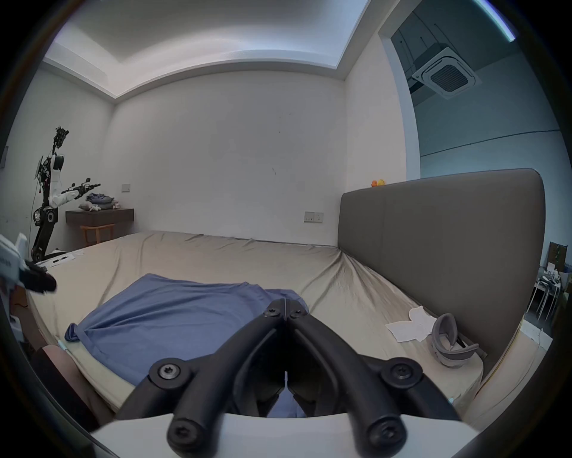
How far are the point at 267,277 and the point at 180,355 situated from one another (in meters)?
0.524

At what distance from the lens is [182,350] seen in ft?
0.899

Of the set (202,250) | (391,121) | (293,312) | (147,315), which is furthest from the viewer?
(202,250)

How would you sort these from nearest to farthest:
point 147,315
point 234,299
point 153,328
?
point 153,328 < point 147,315 < point 234,299

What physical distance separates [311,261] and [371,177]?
72.1 centimetres

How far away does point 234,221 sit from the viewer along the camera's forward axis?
151.7 cm

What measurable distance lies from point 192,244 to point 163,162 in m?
1.025

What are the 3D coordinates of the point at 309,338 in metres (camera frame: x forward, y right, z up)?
(0.068, 0.011, -0.051)

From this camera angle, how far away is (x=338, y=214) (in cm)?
155.1

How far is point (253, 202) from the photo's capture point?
1.503m

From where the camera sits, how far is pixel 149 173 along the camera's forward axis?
1.388 metres

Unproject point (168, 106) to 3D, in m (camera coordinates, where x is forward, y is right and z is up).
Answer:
(1.285, -1.341, 1.405)

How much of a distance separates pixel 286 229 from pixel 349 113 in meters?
1.341

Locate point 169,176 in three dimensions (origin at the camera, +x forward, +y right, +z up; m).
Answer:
(1.413, -1.185, 0.544)

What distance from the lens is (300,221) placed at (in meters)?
1.545

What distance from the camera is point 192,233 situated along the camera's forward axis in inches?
59.44

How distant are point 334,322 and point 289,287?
0.268m

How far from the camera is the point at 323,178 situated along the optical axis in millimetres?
1502

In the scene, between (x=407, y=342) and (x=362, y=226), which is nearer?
(x=407, y=342)

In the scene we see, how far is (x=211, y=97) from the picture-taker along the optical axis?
132.0 centimetres

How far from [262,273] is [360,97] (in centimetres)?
159.8

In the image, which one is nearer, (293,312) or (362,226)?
(293,312)
